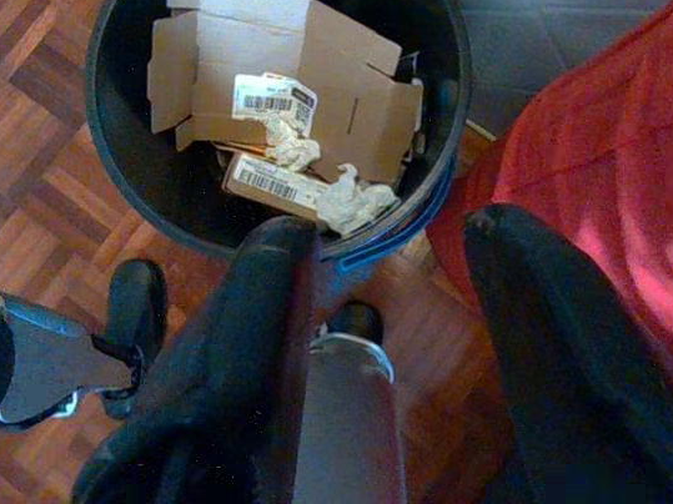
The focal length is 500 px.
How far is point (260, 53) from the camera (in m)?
0.463
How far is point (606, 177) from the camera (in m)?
0.208
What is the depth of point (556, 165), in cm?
25.8
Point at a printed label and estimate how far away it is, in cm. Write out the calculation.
Pixel: (254, 172)
Endpoints: (237, 165), (317, 195)
Size in pixels = √((317 - 237)² + (195 - 165)²) = 85 px
Actual size ≈ 7.8 cm
Depth = focal length × actual size / size in pixels = 500 × 7.8 / 85 = 45.9 cm
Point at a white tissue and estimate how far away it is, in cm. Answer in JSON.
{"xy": [292, 151], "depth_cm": 49.3}
